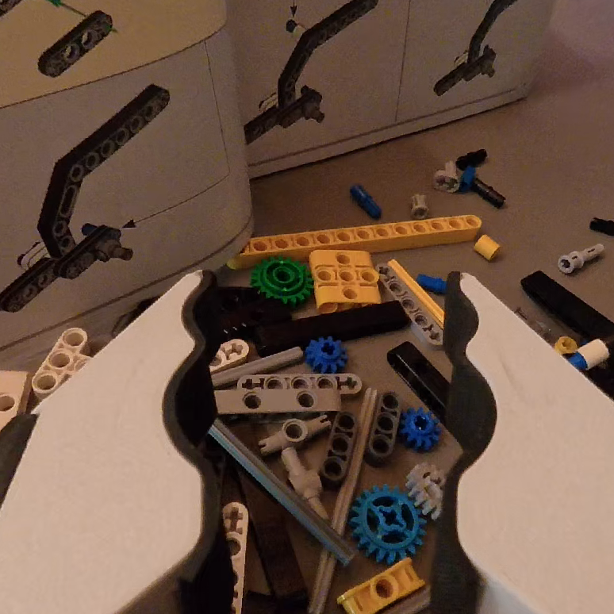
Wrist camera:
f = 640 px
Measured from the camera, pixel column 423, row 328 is 22.1 centimetres away.
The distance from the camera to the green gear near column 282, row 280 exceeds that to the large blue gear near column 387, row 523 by 4.7 centimetres.
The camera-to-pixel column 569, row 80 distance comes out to 35.5 centimetres.
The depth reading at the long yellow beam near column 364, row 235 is 24.3 centimetres.
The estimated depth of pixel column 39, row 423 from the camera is 9.2 centimetres.
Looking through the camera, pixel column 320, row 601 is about 15.9 centimetres away.
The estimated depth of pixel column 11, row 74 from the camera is 15.4 centimetres.
